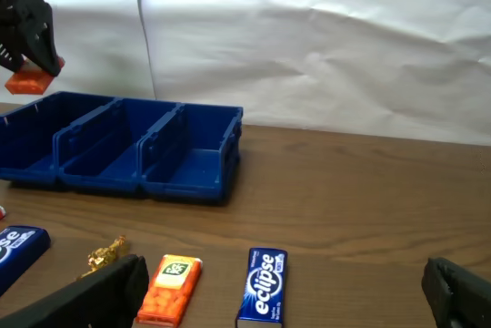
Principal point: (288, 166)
Prompt: Where does the blue pack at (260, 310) lie, in cm, relative to the point between the gripper's closed fingertips? Use camera axes x right, y down, z forward.
Response: (-2.3, 8.6, 14.3)

